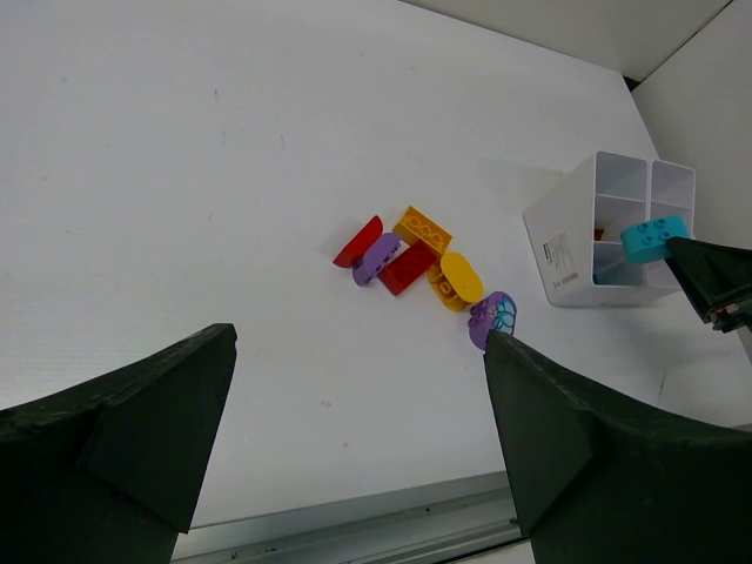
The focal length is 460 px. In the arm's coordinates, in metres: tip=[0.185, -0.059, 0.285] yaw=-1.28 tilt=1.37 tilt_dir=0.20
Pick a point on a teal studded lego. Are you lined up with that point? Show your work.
Teal studded lego: at (643, 240)
Spot straight below the gripper: (232, 445)
Offset right in the image ≈ 0.371 m
Offset up in the image ≈ 0.210 m
Image right, in the arm's axes = (cos(yaw), sin(yaw)) = (cos(-1.28), sin(-1.28)) = (0.287, -0.958)
Image up, in the arm's axes = (-sin(yaw), cos(yaw)) = (0.958, 0.287)
Move = offset right · image right + offset up · image up = 0.371 · (0.287, -0.958) + 0.210 · (0.958, 0.287) = (0.308, -0.295) m
New position = tip + move = (0.185, -0.059) + (0.308, -0.295) = (0.493, -0.354) m
Length of the move = √(0.308² + (-0.295)²) = 0.426 m
Lined up (within 0.02 m)? 0.426 ≥ 0.02, so no
